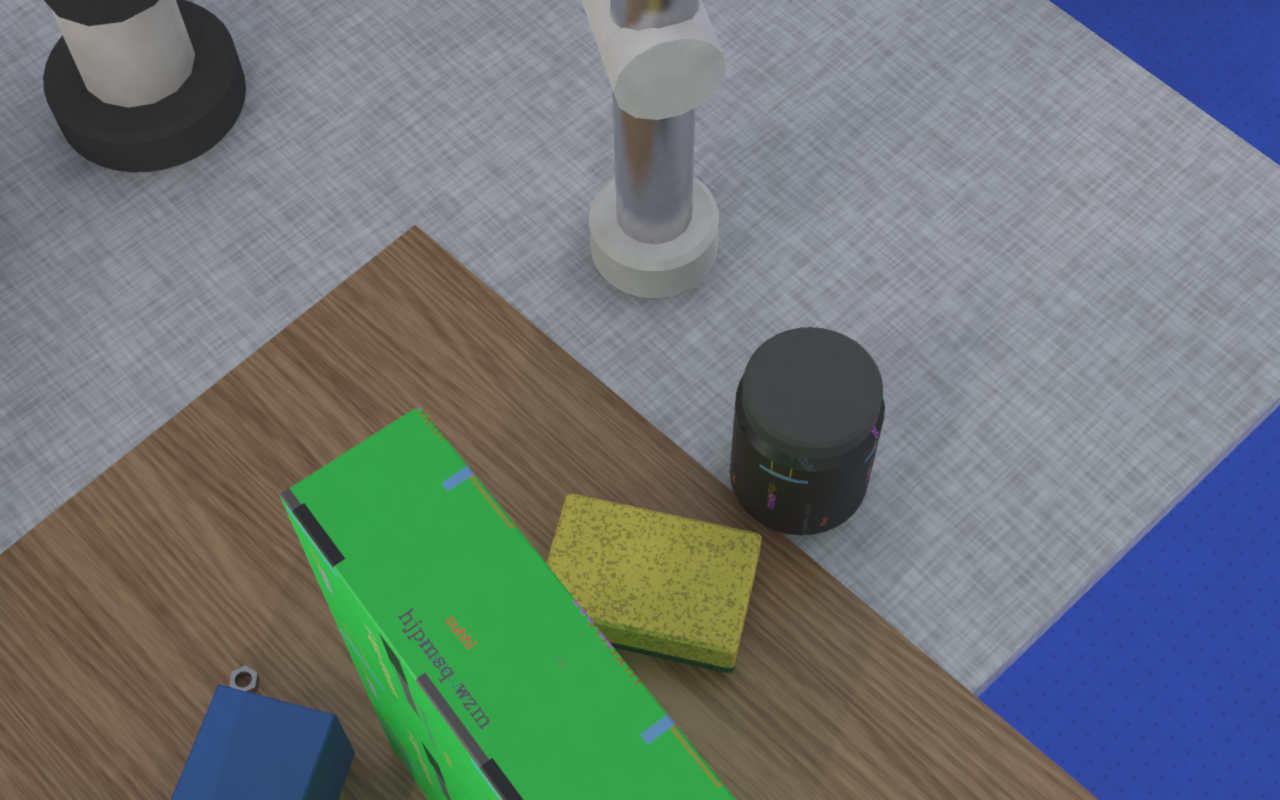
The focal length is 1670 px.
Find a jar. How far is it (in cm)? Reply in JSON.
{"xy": [806, 430], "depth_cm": 78.7}
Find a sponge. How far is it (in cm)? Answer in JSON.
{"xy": [657, 579], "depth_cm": 82.4}
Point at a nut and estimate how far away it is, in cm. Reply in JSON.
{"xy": [243, 673], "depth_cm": 82.9}
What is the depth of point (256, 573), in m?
0.86
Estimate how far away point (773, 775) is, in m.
0.81
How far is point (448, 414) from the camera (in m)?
0.91
